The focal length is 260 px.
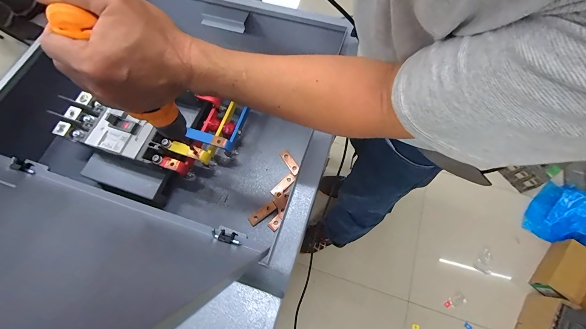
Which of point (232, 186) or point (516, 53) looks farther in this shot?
point (232, 186)

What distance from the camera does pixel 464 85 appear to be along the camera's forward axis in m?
0.16

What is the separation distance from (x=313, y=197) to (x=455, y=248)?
1110 mm

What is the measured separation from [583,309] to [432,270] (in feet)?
1.54

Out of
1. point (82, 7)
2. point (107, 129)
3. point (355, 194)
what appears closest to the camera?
point (82, 7)

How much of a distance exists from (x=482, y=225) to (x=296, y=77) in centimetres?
132.0

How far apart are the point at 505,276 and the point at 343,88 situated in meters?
1.25

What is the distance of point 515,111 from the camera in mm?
145

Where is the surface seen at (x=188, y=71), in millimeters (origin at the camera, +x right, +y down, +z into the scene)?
(-99, -88, 248)

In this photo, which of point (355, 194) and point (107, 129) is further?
point (355, 194)

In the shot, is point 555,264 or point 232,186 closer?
point 232,186

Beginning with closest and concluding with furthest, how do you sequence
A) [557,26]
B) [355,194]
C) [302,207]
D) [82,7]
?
[557,26] → [82,7] → [302,207] → [355,194]

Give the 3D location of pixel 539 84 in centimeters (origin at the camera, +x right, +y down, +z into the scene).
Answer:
(12.0, -3.9, 12.7)

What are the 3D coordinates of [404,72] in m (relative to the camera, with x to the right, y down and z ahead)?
(0.095, -0.079, 0.224)

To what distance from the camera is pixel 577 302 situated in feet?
3.04

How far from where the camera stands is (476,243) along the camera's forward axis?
1.16 meters

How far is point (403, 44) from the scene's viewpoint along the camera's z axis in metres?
0.27

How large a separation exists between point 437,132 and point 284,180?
369mm

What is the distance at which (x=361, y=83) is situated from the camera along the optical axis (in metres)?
0.26

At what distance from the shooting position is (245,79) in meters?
0.25

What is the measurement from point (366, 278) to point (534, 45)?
4.040ft

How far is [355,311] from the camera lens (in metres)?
1.12

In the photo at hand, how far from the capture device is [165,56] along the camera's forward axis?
234 mm
